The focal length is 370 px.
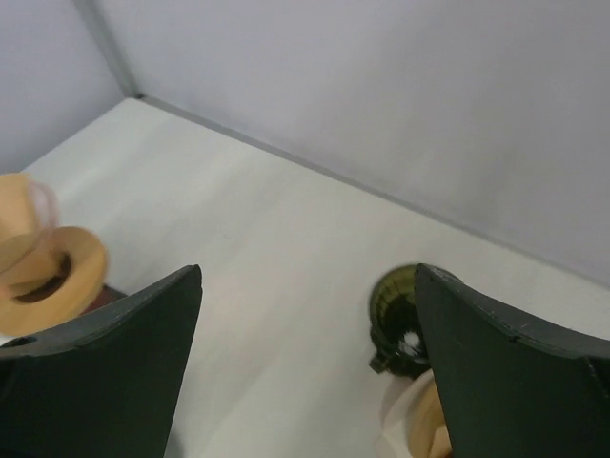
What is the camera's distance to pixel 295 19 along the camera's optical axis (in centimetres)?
43.2

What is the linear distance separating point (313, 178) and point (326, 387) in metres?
0.327

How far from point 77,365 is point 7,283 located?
322 millimetres

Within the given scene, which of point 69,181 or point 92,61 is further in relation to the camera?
point 92,61

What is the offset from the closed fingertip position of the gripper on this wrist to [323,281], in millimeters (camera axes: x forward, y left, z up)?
(338, -20, -47)

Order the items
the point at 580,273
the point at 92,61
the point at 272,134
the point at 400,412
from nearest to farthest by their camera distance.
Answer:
the point at 400,412 < the point at 580,273 < the point at 272,134 < the point at 92,61

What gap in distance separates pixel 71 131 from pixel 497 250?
2.685 ft

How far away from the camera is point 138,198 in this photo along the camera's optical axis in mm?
615

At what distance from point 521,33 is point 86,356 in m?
0.375

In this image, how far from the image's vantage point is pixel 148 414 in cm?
10.0

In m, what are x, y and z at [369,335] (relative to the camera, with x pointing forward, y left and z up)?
(0.438, -0.070, -0.122)

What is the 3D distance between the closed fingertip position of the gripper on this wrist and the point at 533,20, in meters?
0.300

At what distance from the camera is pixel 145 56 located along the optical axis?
694 mm

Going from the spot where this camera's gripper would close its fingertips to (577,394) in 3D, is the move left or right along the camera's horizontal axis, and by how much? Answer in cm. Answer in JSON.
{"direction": "right", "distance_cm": 4.4}

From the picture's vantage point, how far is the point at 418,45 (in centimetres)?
36.7

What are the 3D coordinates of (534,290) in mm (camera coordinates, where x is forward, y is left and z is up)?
(452, -275, -72)

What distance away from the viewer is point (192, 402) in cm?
40.9

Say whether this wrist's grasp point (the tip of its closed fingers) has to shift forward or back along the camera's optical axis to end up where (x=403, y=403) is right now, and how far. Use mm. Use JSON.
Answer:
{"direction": "forward", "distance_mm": 228}

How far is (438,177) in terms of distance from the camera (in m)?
0.472

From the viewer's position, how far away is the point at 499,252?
49.0cm

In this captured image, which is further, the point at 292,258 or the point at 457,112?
the point at 292,258

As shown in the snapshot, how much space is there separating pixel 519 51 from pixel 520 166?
12.3 centimetres

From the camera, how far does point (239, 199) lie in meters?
0.593

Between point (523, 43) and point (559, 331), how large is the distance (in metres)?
0.319

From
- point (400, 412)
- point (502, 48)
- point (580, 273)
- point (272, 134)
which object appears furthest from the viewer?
point (272, 134)

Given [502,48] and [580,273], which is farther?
[580,273]

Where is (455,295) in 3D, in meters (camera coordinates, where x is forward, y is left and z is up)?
(0.107, -0.042, -0.018)
